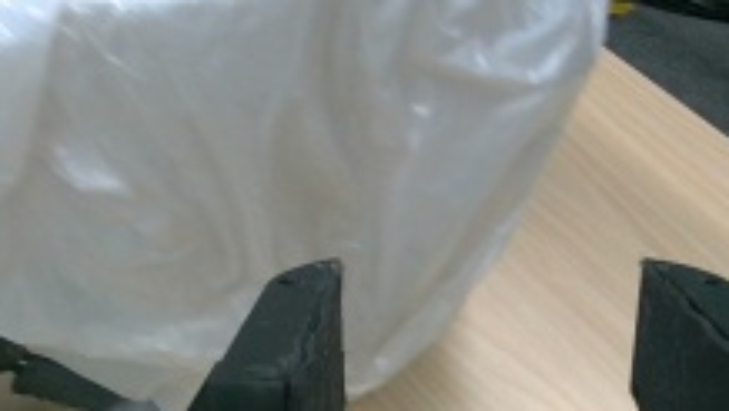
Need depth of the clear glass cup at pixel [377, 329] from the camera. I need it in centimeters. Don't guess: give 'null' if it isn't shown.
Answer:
null
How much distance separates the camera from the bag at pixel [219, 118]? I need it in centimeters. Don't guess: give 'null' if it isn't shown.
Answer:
It's roughly 17.1 centimeters from the lens.
